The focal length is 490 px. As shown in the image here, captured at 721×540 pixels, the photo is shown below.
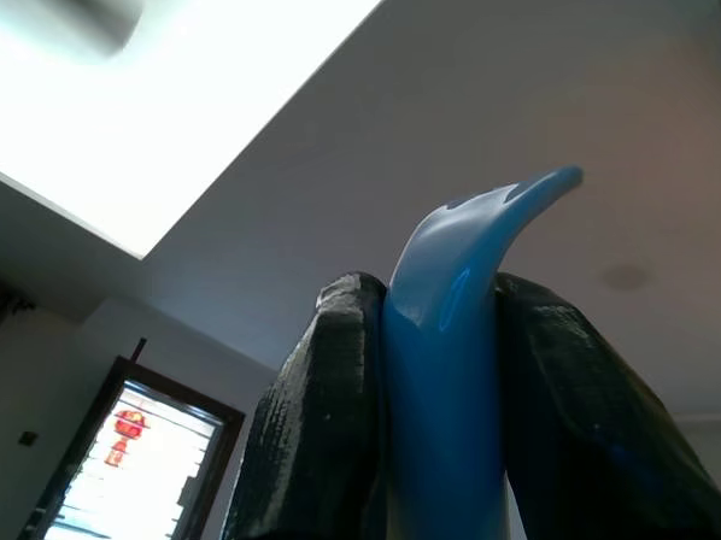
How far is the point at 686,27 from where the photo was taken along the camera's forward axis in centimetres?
77.3

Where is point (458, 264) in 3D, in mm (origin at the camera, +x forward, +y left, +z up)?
(77, -16, 1)

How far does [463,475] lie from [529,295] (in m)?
0.029

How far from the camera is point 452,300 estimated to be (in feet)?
0.245

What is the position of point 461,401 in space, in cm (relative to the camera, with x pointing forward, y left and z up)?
(7.3, -1.5, -2.0)

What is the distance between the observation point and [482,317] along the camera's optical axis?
0.247ft

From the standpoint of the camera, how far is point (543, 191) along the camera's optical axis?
94 mm

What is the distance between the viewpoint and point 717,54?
2.580 ft

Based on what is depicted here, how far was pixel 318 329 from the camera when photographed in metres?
0.070

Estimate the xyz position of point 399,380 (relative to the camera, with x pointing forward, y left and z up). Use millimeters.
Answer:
(75, -6, -17)

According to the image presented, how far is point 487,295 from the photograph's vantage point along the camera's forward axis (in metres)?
0.077

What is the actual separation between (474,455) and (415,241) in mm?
53

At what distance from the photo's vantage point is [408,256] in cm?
8.8

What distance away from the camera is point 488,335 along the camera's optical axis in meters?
0.075

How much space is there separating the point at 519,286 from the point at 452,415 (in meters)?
0.024
